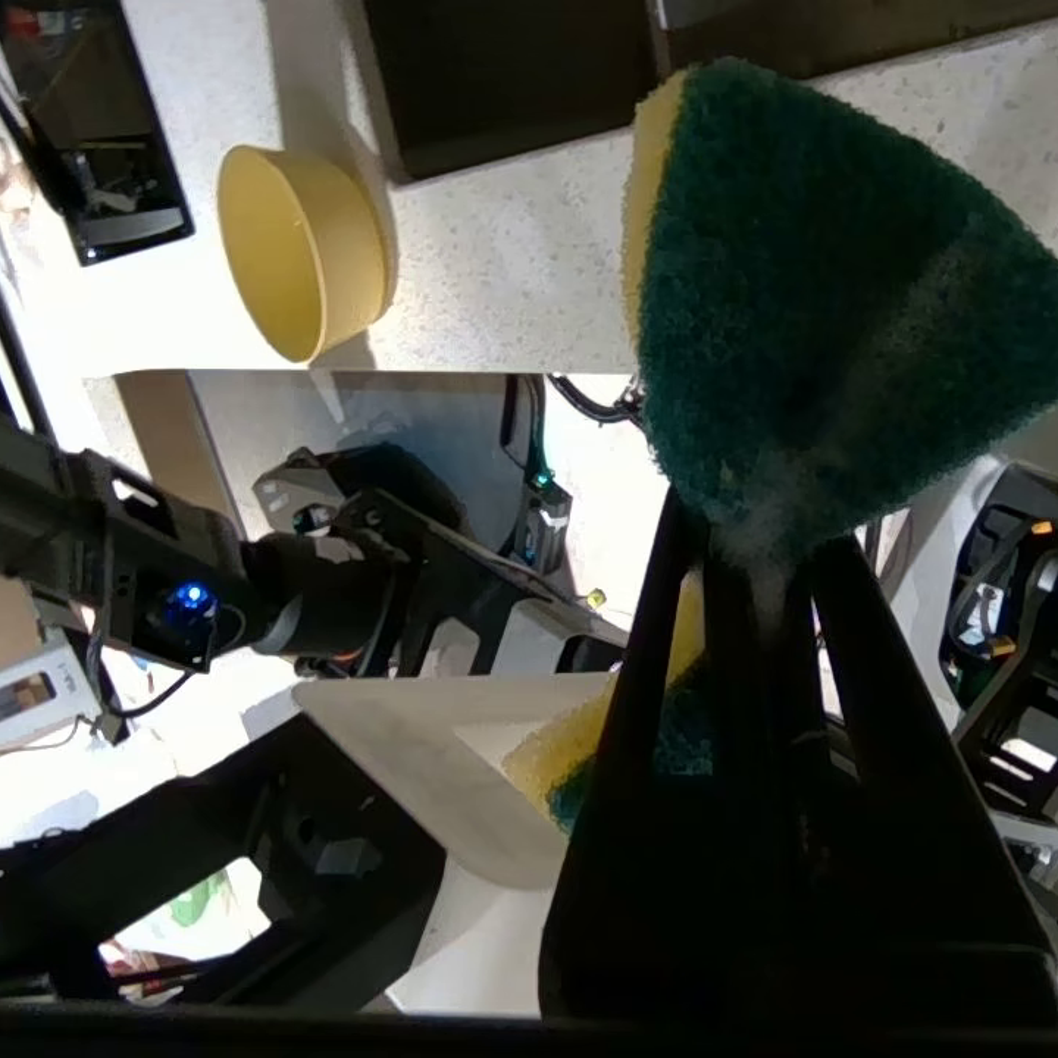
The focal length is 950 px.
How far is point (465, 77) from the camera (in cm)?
52.9
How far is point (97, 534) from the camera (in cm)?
49.7
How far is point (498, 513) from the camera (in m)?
2.127
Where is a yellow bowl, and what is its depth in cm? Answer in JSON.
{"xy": [274, 196], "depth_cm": 54.0}
